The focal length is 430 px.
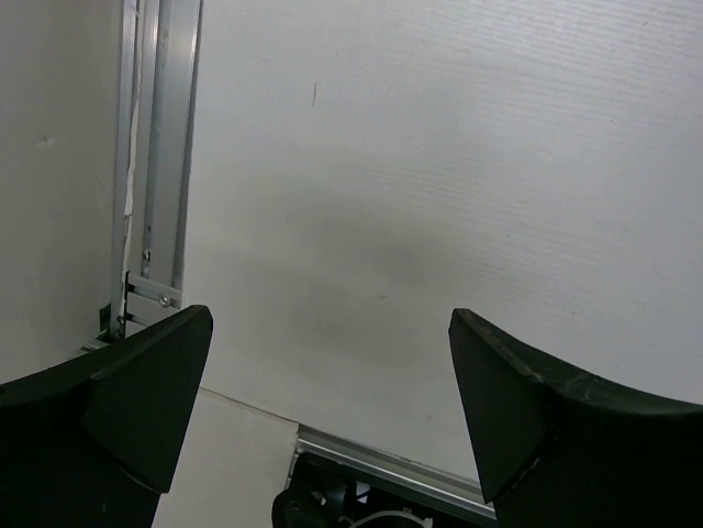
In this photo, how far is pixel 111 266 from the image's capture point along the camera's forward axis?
38.0cm

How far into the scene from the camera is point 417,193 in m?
0.276

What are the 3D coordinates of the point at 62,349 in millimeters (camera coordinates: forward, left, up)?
(381, 251, -72)

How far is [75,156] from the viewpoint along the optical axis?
0.324 meters

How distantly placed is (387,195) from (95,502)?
230 millimetres

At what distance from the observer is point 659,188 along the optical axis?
0.244 meters

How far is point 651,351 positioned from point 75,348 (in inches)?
18.28

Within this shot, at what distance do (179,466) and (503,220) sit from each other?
1.200ft

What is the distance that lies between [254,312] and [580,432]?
0.950 ft

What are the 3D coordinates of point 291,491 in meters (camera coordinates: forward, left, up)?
(0.382, 0.046, -0.198)

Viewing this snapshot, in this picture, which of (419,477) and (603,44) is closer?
(603,44)

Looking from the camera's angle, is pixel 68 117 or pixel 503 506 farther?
pixel 68 117

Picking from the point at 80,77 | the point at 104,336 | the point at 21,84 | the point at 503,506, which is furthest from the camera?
the point at 104,336

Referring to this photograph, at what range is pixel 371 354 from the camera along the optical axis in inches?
12.75

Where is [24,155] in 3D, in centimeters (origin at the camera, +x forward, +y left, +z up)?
(28.8, 21.5, 7.6)

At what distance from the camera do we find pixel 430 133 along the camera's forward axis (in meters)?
0.262

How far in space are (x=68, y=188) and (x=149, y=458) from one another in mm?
296

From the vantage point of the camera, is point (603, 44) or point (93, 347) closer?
point (603, 44)

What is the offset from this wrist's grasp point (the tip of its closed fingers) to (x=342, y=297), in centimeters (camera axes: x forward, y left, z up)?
(16.4, -0.5, -0.4)

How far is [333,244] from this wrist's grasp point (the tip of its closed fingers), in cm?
15.5

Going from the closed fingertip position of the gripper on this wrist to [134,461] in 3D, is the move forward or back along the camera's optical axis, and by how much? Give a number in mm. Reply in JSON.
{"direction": "back", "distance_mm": 50}

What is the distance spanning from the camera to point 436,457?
344mm

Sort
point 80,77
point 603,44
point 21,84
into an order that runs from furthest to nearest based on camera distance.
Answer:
point 80,77 → point 21,84 → point 603,44

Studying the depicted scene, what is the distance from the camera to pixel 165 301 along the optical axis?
1.219 ft

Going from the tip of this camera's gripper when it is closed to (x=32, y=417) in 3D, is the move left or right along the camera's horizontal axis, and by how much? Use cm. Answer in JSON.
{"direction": "left", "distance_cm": 4.4}

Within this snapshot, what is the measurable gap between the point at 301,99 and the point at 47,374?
0.743 ft

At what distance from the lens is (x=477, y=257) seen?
28.1 cm
